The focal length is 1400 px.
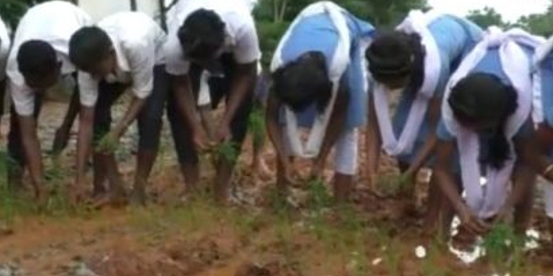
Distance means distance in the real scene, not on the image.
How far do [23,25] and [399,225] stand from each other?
230 cm

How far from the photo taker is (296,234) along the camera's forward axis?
6.92 metres

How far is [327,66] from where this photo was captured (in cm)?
734

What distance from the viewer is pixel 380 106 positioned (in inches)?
291

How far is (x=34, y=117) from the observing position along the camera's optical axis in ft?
24.9

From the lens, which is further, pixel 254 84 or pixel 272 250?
pixel 254 84

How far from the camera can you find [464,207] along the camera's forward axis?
6.74 meters

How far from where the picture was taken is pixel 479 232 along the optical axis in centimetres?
672

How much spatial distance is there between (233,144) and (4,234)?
1473 mm

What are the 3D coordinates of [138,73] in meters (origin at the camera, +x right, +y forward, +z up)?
(-0.74, 7.52, 0.34)

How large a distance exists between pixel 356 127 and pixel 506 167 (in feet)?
3.87

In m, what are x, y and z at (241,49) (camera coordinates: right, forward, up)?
(-0.19, 7.61, 0.48)

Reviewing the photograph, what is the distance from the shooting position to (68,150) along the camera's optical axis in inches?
402

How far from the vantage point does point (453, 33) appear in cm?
763

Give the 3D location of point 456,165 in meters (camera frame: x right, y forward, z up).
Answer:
(0.91, 7.14, -0.14)

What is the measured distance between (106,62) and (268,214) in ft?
3.88

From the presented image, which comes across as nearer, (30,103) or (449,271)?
(449,271)

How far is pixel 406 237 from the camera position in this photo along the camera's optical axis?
717 centimetres

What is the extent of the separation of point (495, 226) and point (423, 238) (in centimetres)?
71

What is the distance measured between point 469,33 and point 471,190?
129 cm
